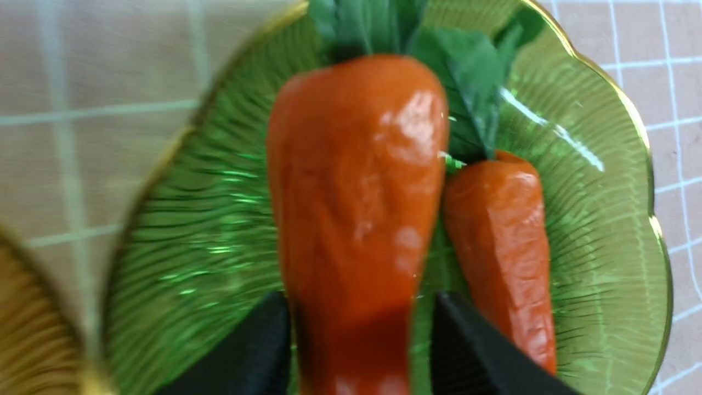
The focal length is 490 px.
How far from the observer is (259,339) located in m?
0.091

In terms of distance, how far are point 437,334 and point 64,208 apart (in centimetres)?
13.6

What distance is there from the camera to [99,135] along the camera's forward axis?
0.178 metres

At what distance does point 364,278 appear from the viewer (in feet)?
0.344

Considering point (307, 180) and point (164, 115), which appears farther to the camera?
point (164, 115)

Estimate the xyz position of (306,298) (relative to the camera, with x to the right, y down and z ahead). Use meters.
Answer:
(-0.010, 0.021, 0.108)

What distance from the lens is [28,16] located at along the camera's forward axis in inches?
6.81

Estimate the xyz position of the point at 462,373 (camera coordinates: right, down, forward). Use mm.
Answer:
(21, 32, 94)

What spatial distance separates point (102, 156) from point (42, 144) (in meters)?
0.019

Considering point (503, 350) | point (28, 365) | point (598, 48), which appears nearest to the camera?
point (503, 350)

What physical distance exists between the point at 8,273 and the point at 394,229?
0.436ft

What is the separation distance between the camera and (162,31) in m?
0.191

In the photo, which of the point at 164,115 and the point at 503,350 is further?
the point at 164,115

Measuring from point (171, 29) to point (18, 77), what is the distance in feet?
0.181

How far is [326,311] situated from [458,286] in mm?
137

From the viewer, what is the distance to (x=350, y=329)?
10.5cm

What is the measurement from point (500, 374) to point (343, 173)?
0.049 meters

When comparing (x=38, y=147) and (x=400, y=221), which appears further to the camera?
(x=38, y=147)

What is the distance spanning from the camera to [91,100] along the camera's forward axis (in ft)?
0.585

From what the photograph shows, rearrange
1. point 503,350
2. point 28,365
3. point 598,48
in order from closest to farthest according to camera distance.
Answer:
point 503,350, point 28,365, point 598,48

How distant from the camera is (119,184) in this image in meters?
0.179

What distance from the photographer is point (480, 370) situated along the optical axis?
0.275 ft

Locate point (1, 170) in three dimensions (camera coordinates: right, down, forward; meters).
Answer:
(-0.117, -0.011, 0.165)
